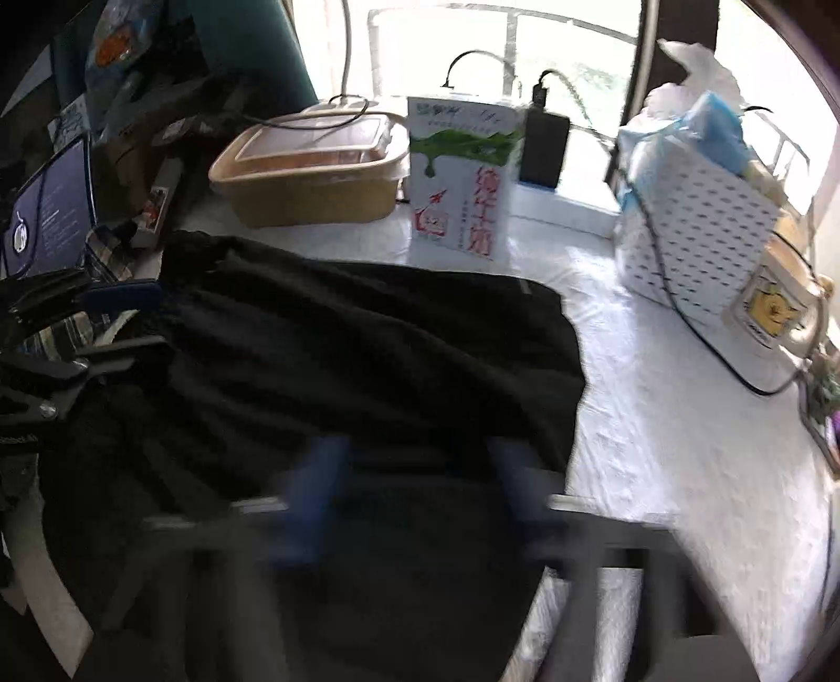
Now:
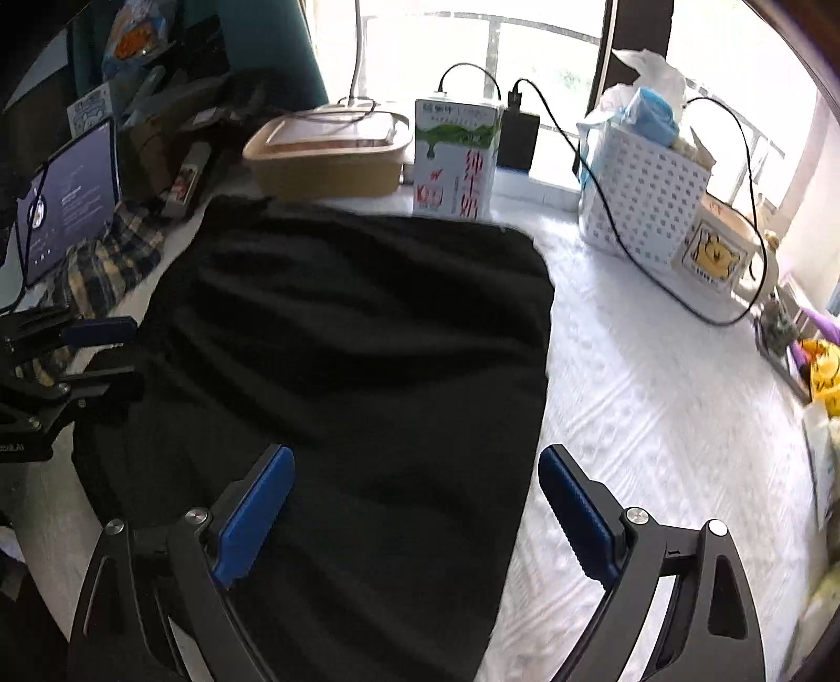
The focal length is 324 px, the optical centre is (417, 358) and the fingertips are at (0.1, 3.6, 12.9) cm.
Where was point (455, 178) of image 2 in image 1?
[462, 203]
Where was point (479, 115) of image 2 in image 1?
[492, 118]
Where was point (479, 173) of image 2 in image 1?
[493, 197]
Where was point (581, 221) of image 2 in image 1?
[620, 255]
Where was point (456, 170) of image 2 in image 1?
[464, 193]
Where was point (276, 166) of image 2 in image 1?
[249, 188]
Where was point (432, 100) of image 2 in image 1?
[430, 99]
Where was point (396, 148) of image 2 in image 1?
[389, 161]
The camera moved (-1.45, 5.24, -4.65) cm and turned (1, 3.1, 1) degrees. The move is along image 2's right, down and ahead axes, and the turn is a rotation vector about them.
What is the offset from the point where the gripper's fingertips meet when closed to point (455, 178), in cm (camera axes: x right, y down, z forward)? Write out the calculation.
In image 1: (462, 203)
Lens distortion: too large to triangulate
Depth ≈ 23.2 cm
Right of the camera ≈ 3.1 cm
Down from the camera ≈ -14.5 cm
Offset = (right, down, depth) − fingertips = (3.1, -14.5, 23.2) − (0.1, 3.6, 12.9) = (3.0, -18.1, 10.3) cm
Between the fingers? no
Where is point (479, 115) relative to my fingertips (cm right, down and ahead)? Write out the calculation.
In image 1: (492, 118)
Lens distortion: too large to triangulate
Depth ≈ 18.3 cm
Right of the camera ≈ 4.5 cm
Down from the camera ≈ -17.7 cm
Offset = (right, down, depth) − fingertips = (4.5, -17.7, 18.3) − (0.1, 3.6, 12.9) = (4.4, -21.3, 5.4) cm
Between the fingers? no
